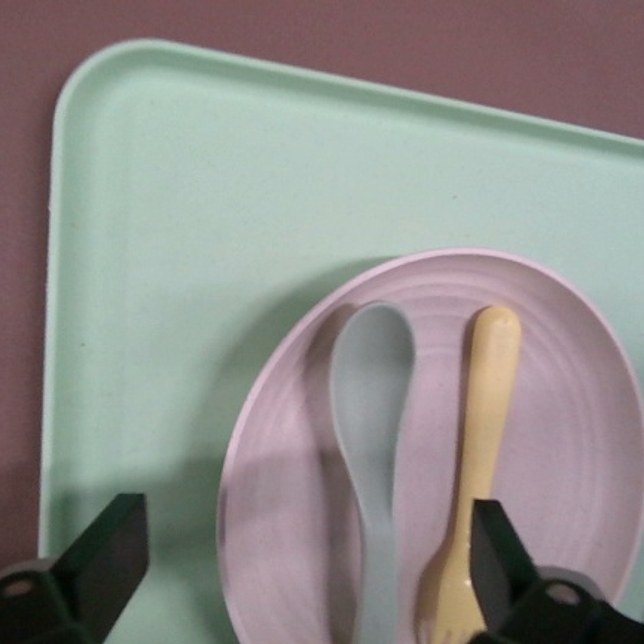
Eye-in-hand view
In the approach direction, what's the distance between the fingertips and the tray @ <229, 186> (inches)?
About 2.2 in, forward only.
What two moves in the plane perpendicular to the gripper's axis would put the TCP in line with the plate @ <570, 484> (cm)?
Go 11.3 cm right and 2.3 cm down.
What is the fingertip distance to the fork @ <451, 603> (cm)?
About 9.7 cm from the fork @ <451, 603>.
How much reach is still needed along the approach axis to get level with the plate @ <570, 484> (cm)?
Roughly 9.5 cm.
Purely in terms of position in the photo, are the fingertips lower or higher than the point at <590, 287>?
The fingertips are lower in the photo.
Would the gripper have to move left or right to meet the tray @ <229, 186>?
It's left for the tray @ <229, 186>.
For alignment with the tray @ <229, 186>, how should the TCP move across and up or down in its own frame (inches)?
Move 1.3 in left and 4.1 in up.
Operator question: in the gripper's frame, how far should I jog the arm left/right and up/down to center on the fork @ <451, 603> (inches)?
It's 2.1 in right and 2.2 in down.
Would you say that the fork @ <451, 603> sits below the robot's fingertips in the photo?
Yes.
